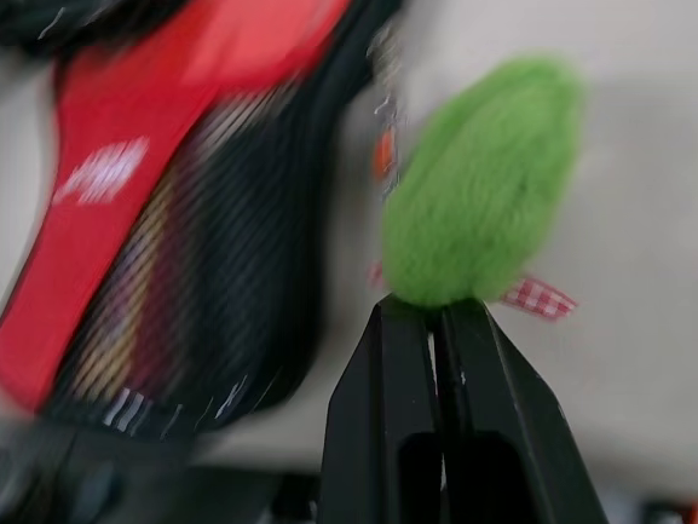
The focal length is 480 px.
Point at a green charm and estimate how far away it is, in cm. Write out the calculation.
Pixel: (480, 185)
Opposite edges: (416, 146), (552, 217)
Apparent size = √((552 - 416)² + (217 - 146)²) = 153 px
Actual size ≈ 2.7 cm
Depth = focal length · actual size / apparent size = 480 · 2.7 / 153 = 8.5 cm
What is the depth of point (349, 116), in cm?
15.7
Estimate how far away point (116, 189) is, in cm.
16.4
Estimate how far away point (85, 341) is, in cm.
15.0
